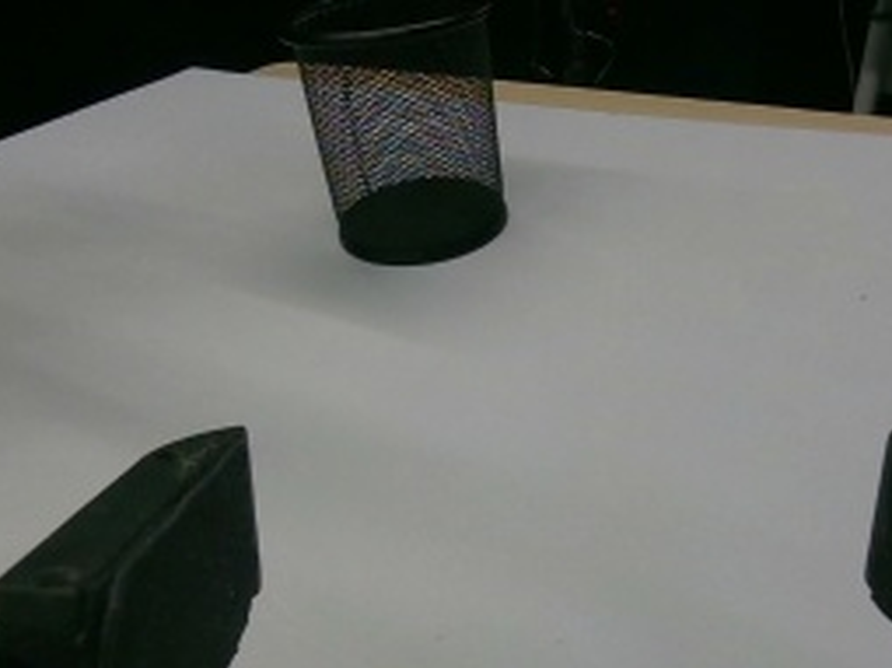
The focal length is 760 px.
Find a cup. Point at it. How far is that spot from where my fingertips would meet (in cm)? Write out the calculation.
Where the fingertips would meet: at (555, 463), depth ~ 11.2 cm
Cup: at (404, 134), depth ~ 30.8 cm
Ahead = object depth - fingertip depth = 30.8 - 11.2 = 19.6 cm
Right of the fingertips ~ -4.6 cm
Down from the fingertips ~ -12.2 cm
Distance = sqrt(ahead**2 + right**2 + down**2) = sqrt(19.6**2 + (-4.6)**2 + (-12.2)**2) = 23.5 cm
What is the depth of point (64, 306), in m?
0.35
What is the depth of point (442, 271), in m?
0.34
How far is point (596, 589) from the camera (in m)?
0.20
